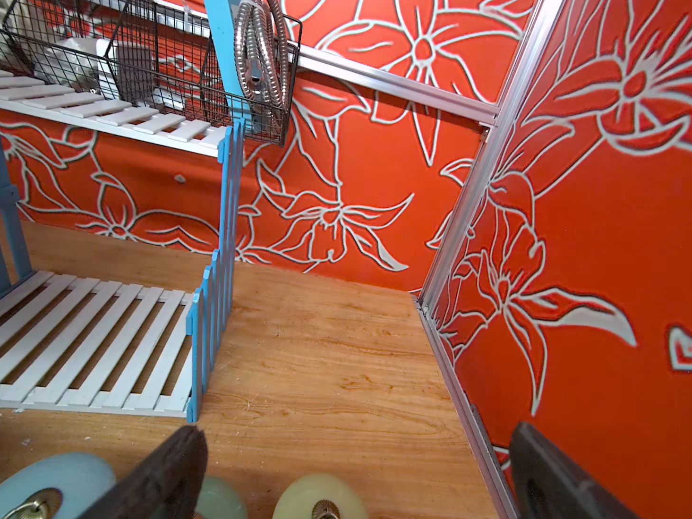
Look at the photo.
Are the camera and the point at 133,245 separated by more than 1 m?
No.
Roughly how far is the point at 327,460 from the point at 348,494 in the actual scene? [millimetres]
117 mm.
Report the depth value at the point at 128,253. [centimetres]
61.9 cm.
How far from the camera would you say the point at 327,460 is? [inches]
15.0 in.
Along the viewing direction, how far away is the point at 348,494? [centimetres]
27.2 cm.
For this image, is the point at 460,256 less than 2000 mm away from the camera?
Yes.
